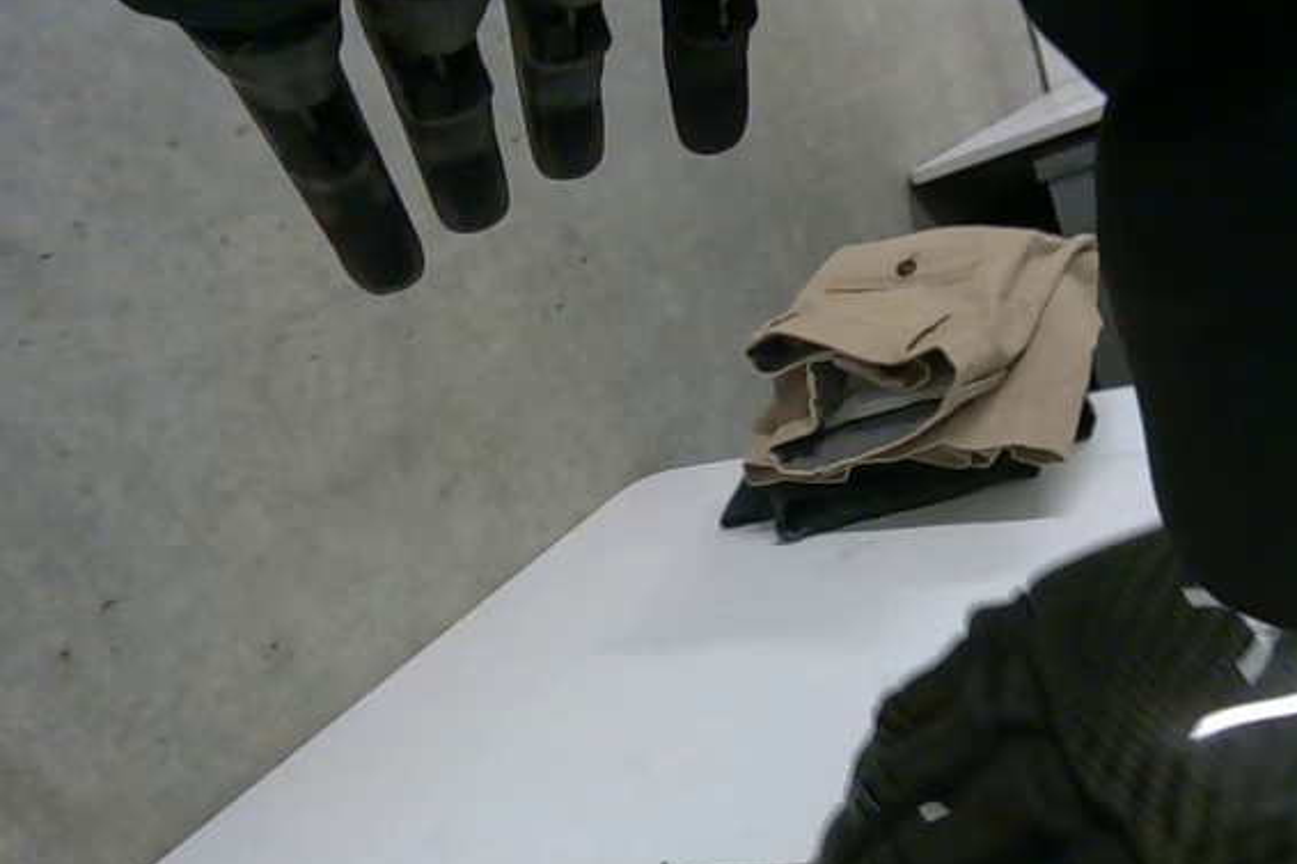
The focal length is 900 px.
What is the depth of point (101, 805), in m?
0.591
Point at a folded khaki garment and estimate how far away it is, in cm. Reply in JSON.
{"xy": [940, 344], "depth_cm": 55.1}
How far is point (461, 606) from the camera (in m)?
0.829
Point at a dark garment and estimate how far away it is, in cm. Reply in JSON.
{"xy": [858, 498], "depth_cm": 66.2}
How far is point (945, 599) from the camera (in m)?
0.521
